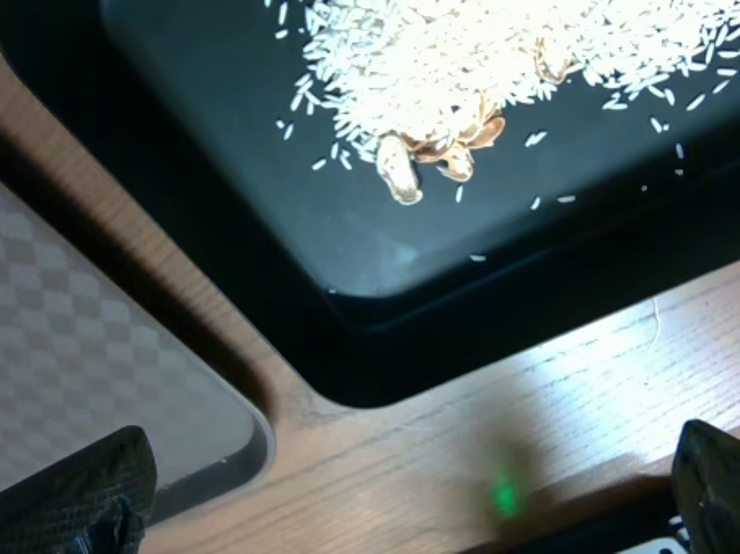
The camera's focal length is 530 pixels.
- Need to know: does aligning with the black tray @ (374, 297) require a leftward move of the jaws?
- yes
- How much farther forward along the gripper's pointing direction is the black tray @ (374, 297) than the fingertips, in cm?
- approx. 13.8 cm
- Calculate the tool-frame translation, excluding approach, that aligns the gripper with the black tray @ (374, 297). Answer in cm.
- 1.3 cm left, 3.4 cm down
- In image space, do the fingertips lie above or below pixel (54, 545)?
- above
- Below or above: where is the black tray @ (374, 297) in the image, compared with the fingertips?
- above
